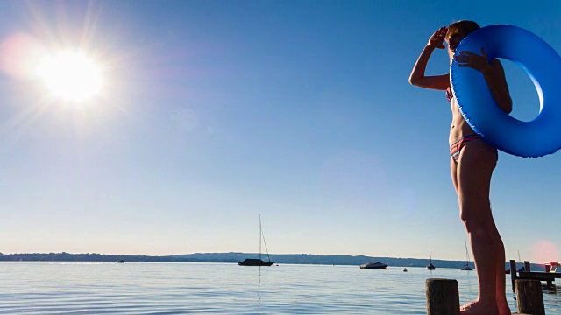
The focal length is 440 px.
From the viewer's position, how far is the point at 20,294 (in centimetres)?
2058

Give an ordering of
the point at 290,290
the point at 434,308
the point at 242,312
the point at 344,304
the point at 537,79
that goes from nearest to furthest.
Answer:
the point at 434,308, the point at 537,79, the point at 242,312, the point at 344,304, the point at 290,290

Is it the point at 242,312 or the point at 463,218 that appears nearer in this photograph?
the point at 463,218

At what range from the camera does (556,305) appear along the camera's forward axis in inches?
727

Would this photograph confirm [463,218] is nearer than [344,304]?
Yes

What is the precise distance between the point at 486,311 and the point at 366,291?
82.7ft

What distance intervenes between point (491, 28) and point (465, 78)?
0.49m

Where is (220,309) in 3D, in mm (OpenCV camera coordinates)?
(-1971, 4991, 14289)

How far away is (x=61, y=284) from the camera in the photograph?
29.6 meters

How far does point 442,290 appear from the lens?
2.95m

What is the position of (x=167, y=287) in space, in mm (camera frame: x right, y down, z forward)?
(-7103, 8208, 27453)

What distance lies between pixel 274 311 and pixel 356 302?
591 centimetres

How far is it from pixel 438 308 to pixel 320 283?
32.9m

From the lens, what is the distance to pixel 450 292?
2.93 m

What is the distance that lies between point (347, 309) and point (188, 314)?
5708mm

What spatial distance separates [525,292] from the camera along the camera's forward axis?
3.79 meters

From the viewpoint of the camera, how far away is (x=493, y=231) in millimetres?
3363

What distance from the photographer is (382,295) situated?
2447 cm

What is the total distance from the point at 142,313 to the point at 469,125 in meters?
12.0

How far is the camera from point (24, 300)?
17312 millimetres

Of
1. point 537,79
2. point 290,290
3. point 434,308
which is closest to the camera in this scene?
point 434,308

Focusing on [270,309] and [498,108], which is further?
[270,309]

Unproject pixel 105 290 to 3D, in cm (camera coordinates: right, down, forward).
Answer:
(-987, 750, 2458)
